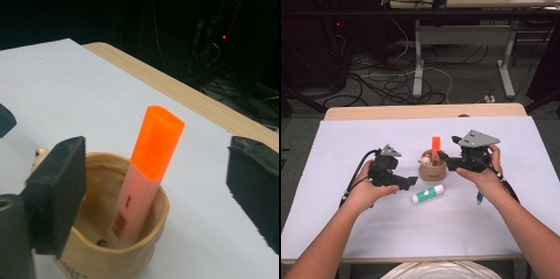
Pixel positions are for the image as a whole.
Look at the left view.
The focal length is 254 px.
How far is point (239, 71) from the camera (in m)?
1.641
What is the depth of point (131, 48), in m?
1.547
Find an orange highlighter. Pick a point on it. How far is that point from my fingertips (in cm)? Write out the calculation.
Where the fingertips would meet: pixel (154, 154), depth ≈ 11.2 cm
Orange highlighter: pixel (148, 169), depth ≈ 15.0 cm
Ahead = object depth − fingertip depth = 15.0 − 11.2 = 3.8 cm
Right of the fingertips ≈ -0.1 cm
Down from the fingertips ≈ 1.1 cm
Straight-line distance = √(ahead² + right² + down²) = √(3.8² + (-0.1)² + 1.1²) = 4.0 cm
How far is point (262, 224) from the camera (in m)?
0.076
